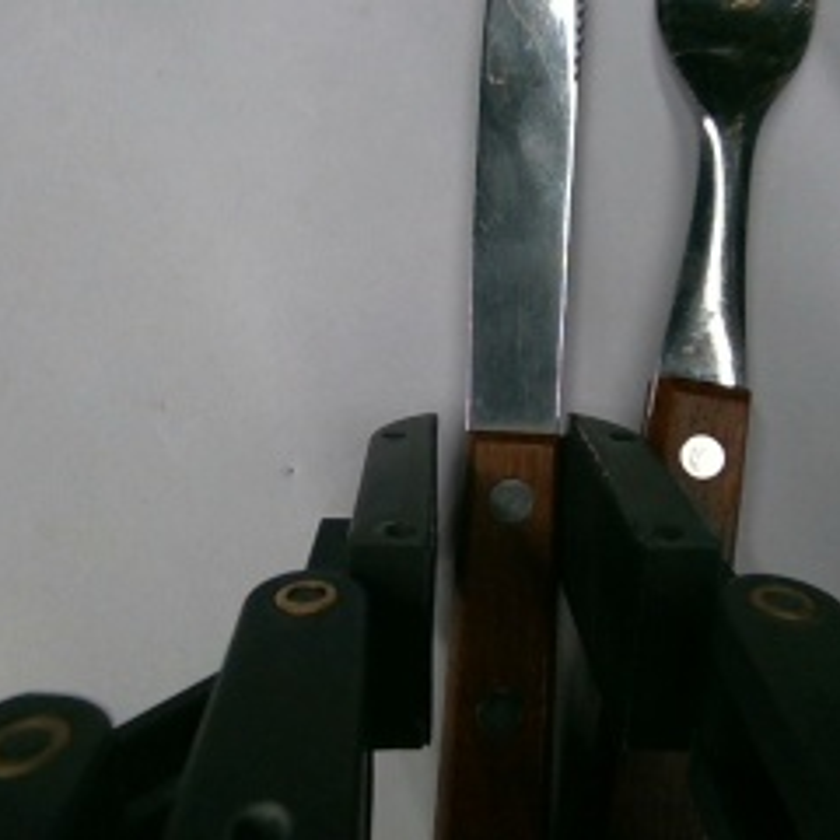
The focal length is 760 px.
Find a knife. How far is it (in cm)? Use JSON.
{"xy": [502, 628], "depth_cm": 8.4}
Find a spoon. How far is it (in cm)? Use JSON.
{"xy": [736, 40], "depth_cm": 11.1}
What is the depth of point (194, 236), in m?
0.111
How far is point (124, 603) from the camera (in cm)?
10.6
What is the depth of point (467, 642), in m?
0.084
